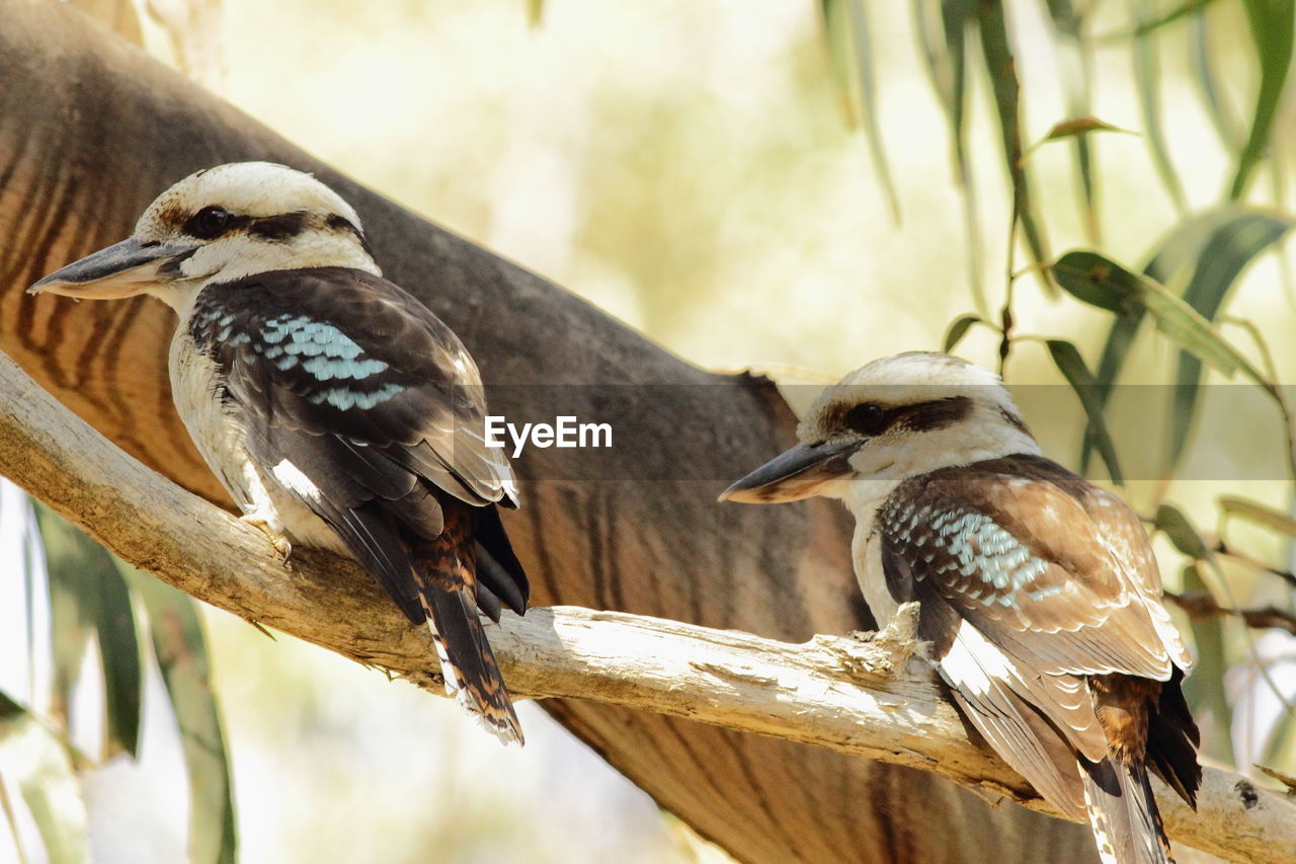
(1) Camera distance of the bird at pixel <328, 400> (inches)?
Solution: Approx. 41.9 in.
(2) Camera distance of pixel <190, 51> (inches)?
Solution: Approx. 58.7 in.
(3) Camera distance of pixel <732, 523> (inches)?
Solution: Approx. 51.3 in.
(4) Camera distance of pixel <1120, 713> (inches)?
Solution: Approx. 43.5 in.
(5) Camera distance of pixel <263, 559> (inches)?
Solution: Approx. 39.9 in.
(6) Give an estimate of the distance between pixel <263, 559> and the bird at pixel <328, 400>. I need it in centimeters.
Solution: Approx. 9.5 cm.
